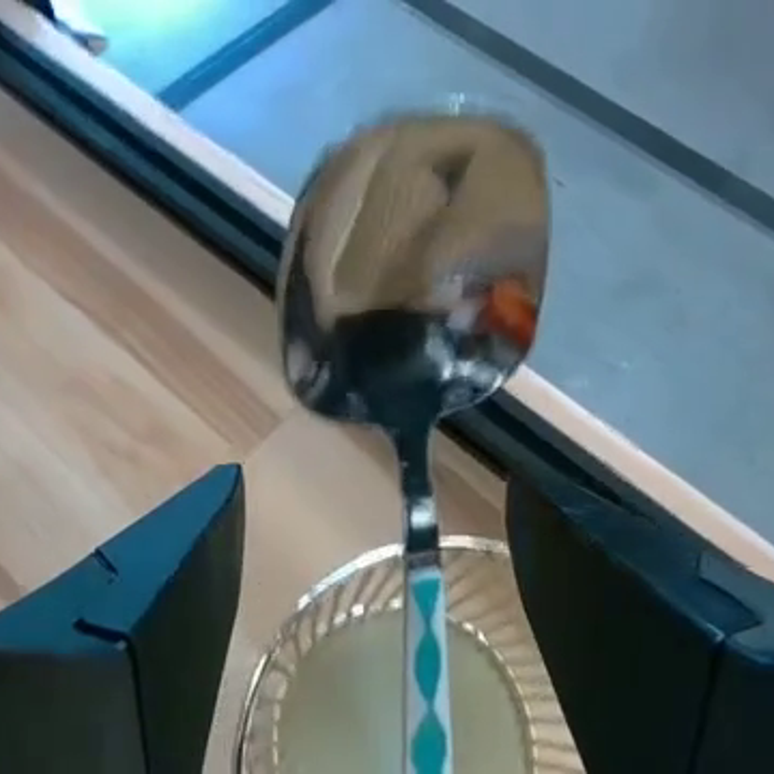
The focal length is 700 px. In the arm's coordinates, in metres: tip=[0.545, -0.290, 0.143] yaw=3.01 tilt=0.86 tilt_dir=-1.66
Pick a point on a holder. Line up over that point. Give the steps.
Holder: pixel (351, 689)
Spot straight below the gripper: (371, 648)
Offset right in the picture: about -0.006 m
Offset up in the picture: about -0.012 m
Picture right, in the arm's axes = (cos(yaw), sin(yaw)) = (cos(3.01), sin(3.01)) = (-0.991, 0.131)
Picture up, in the arm's axes = (-sin(yaw), cos(yaw)) = (-0.131, -0.991)
Move = offset right * picture right + offset up * picture up = -0.006 * (-0.991, 0.131) + (-0.012) * (-0.131, -0.991) = (0.008, 0.011) m
New position = tip + move = (0.545, -0.290) + (0.008, 0.011) = (0.553, -0.279) m
Length of the move = sqrt(0.008^2 + 0.011^2) = 0.014 m
Already lined up (within 0.02 m)? 0.014 < 0.02, so yes
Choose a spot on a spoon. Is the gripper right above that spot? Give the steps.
Spoon: pixel (409, 342)
Spot straight below the gripper: (371, 648)
Offset right in the picture: about 0.005 m
Offset up in the picture: about 0.037 m
Picture right, in the arm's axes = (cos(yaw), sin(yaw)) = (cos(3.01), sin(3.01)) = (-0.991, 0.131)
Picture up, in the arm's axes = (-sin(yaw), cos(yaw)) = (-0.131, -0.991)
Move = offset right * picture right + offset up * picture up = 0.005 * (-0.991, 0.131) + 0.037 * (-0.131, -0.991) = (-0.010, -0.036) m
New position = tip + move = (0.545, -0.290) + (-0.010, -0.036) = (0.535, -0.326) m
Length of the move = sqrt((-0.010)^2 + (-0.036)^2) = 0.037 m
Lined up (within 0.02 m)? 0.037 >= 0.02, so no
